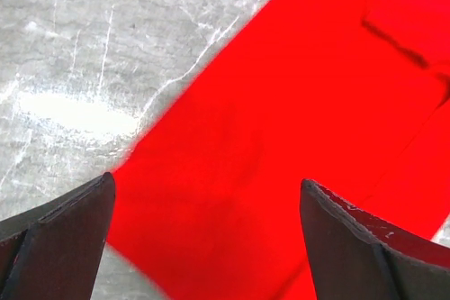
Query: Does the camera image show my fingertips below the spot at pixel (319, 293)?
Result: No.
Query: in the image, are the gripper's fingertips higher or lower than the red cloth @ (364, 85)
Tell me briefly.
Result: The gripper's fingertips are lower in the image.
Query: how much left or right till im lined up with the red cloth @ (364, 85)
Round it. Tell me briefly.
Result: 0.15m right or so.
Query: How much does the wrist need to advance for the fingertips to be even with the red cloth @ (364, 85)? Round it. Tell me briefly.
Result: Around 0.19m to go.
